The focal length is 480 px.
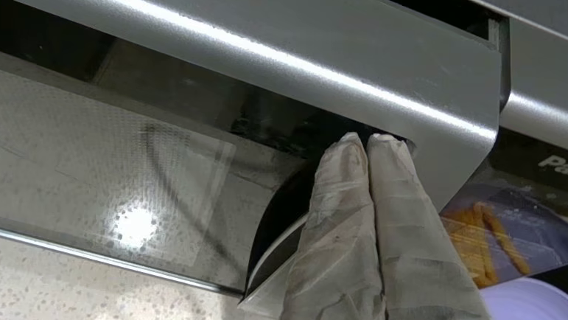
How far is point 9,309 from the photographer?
326 mm

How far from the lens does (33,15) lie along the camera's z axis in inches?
4.71

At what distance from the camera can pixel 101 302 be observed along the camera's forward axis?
34.0 cm

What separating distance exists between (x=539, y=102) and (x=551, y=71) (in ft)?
0.04

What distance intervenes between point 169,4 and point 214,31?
1.2cm

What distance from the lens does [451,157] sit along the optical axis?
0.12 m

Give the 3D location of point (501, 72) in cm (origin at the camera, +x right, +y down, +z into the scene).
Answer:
(6.2, -2.5, 13.2)

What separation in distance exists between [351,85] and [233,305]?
0.924 ft

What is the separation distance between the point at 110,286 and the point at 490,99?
304 mm

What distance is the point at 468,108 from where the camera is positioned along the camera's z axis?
0.391 feet

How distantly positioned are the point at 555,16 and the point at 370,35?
0.07 meters

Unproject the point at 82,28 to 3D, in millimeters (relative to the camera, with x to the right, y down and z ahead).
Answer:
(-47, -31, 118)

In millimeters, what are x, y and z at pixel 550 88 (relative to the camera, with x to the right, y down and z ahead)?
(75, -20, 129)

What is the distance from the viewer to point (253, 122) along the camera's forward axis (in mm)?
137

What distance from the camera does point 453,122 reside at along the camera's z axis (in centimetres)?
11.7

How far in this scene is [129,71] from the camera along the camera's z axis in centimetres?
13.0

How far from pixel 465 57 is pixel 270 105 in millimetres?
55

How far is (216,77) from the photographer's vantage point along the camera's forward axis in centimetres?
12.2
